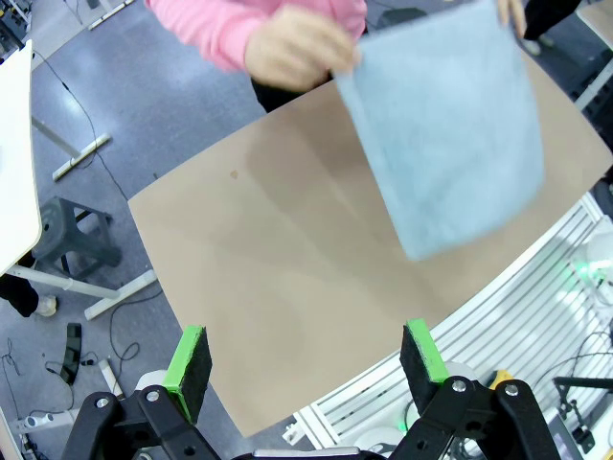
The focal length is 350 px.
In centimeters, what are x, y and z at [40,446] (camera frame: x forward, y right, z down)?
(139.5, -164.5, 130.3)

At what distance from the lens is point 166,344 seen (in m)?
1.54

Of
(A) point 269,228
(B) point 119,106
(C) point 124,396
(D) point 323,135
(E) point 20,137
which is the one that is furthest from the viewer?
(B) point 119,106

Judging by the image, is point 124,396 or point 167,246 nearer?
point 167,246

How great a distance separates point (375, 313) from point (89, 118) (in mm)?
2309

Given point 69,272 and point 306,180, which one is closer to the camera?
point 306,180

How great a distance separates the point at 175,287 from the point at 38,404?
1.81m

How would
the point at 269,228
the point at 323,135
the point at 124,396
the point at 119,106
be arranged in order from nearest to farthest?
1. the point at 269,228
2. the point at 323,135
3. the point at 124,396
4. the point at 119,106

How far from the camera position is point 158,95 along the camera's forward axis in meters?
1.96

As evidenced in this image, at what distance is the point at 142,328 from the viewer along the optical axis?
1.58 meters

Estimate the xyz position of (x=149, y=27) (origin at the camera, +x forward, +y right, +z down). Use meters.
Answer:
(2.191, -1.222, -1.640)

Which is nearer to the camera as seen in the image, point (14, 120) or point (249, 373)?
point (249, 373)

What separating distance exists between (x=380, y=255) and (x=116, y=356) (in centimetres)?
153.4

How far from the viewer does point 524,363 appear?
71.2 centimetres

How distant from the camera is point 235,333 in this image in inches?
26.01

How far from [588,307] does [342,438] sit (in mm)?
756

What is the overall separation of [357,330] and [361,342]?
0.03 meters

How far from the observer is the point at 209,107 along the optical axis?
188.6 cm

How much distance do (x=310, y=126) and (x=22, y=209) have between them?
0.89m

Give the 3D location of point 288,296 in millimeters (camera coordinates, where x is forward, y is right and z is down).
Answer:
(673, -33, 118)

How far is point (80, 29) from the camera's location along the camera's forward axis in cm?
228.9

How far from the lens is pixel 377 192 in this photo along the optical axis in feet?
2.37

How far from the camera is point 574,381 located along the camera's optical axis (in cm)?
56.3
